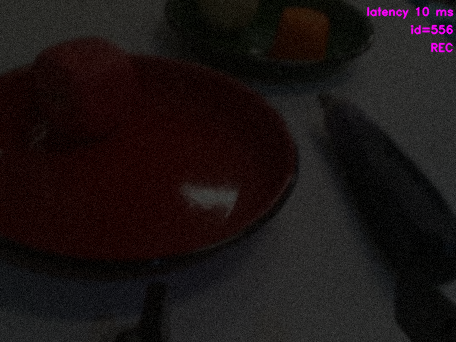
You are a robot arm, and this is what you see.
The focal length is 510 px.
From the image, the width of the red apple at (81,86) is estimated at 8 cm.
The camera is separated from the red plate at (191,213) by 35 cm.
